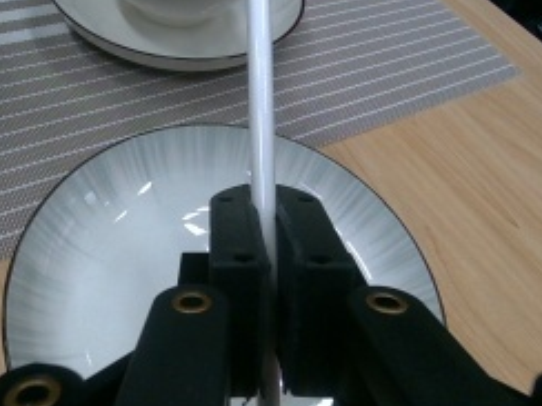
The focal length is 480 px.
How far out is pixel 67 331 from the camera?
190 millimetres

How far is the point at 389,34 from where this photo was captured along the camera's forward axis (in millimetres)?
403

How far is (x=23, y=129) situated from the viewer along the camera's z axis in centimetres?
25.8

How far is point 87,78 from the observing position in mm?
292

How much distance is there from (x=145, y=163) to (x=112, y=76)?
0.332ft

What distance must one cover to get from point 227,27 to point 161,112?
9.1 cm

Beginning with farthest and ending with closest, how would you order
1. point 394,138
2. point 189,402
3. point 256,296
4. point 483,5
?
point 483,5 > point 394,138 > point 256,296 > point 189,402

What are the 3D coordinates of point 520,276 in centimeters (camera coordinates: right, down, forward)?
(14.0, 4.2, 29.1)

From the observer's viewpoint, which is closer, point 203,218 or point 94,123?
point 203,218

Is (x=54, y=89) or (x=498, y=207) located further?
(x=498, y=207)

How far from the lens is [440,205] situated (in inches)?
12.08

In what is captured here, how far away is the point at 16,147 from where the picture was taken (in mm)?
250

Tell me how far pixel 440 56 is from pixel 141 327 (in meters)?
0.32

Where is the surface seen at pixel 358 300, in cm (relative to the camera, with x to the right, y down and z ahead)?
(1.3, 1.5, 7.4)

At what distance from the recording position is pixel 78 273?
20.3 centimetres

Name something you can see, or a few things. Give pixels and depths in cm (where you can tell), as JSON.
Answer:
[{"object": "plate", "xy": [109, 249], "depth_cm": 21.5}, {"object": "saucer", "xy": [189, 43], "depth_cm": 32.5}, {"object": "stick", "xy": [258, 49]}]

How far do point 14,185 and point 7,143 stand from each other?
0.03m

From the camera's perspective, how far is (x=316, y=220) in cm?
9.2
